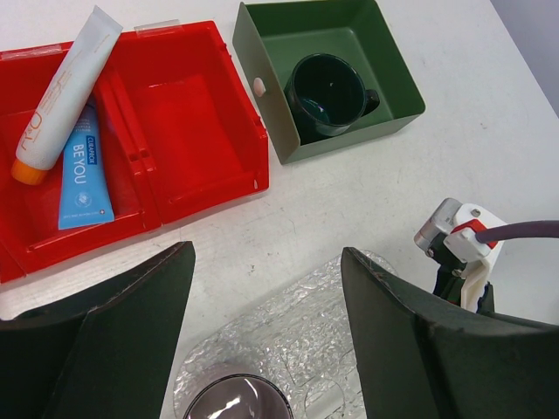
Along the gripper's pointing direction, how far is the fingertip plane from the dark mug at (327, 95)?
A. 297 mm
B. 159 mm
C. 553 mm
A
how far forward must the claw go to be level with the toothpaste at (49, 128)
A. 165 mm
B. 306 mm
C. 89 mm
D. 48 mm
A
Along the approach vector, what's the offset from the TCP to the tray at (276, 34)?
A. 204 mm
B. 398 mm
B
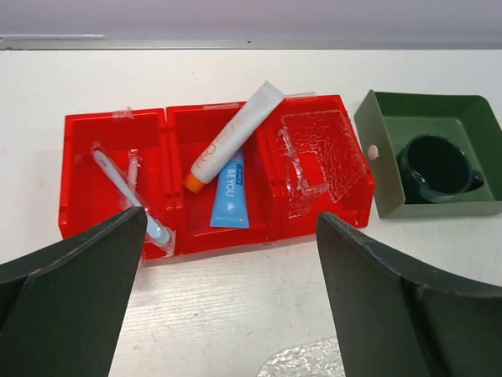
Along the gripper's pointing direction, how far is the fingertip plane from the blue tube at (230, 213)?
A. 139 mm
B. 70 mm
A
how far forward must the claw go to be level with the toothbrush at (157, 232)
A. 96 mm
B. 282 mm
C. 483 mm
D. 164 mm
A
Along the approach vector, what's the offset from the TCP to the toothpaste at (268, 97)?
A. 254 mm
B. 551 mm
A
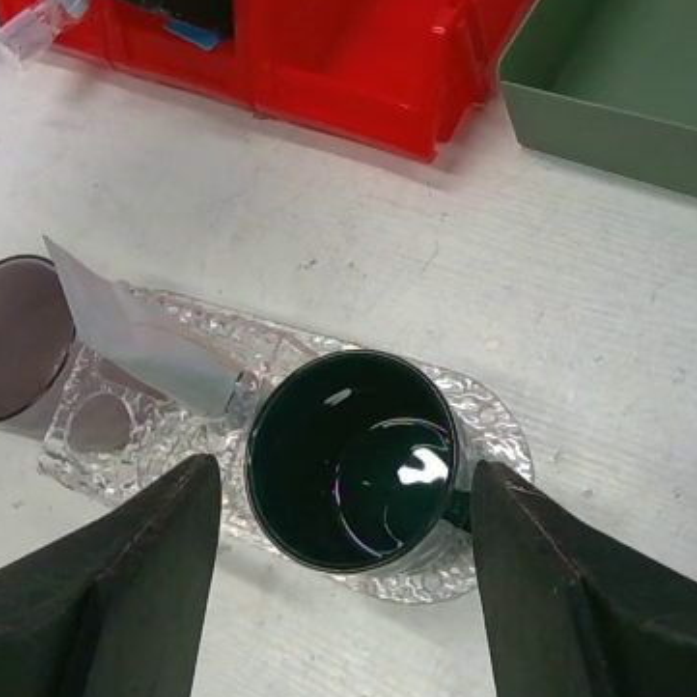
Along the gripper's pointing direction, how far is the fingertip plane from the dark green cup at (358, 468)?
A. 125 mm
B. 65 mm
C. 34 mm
A
